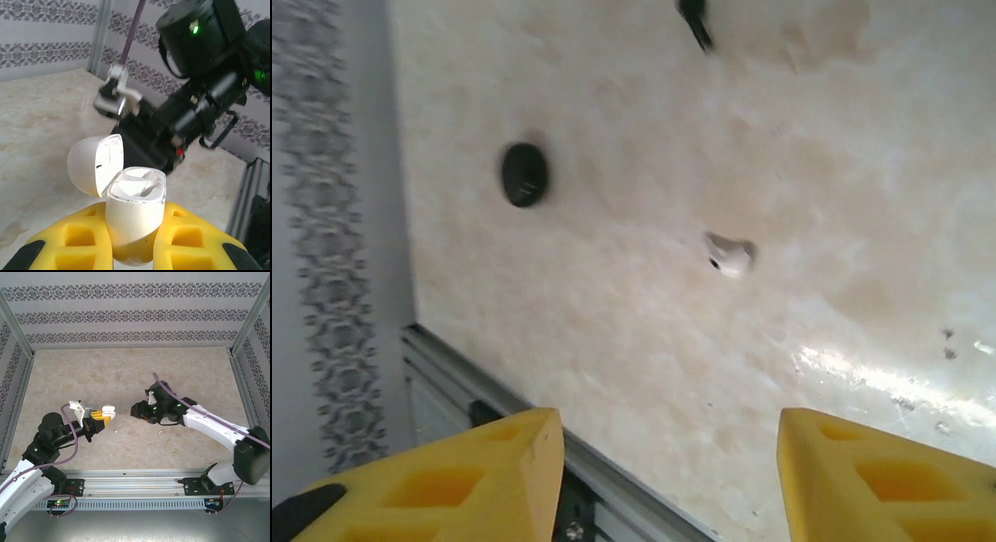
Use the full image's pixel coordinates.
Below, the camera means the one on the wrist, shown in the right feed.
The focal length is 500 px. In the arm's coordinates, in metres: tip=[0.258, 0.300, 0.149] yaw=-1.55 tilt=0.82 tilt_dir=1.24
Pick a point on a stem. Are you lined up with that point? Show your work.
Stem: at (693, 12)
Going straight down, the gripper lands at: (928, 283)
Error right in the image ~ -0.115 m
Error up in the image ~ 0.117 m
Image right, in the arm's axes = (cos(yaw), sin(yaw)) = (cos(-1.55), sin(-1.55)) = (0.021, -1.000)
Image up, in the arm's axes = (-sin(yaw), cos(yaw)) = (1.000, 0.021)
Move = error right * image right + error up * image up = -0.115 * (0.021, -1.000) + 0.117 * (1.000, 0.021) = (0.115, 0.117) m
Goal = tip + move = (0.258, 0.300) + (0.115, 0.117) = (0.373, 0.417) m
Distance to move = sqrt(0.115**2 + 0.117**2) = 0.164 m
Lined up (within 0.02 m)? 0.164 >= 0.02, so no
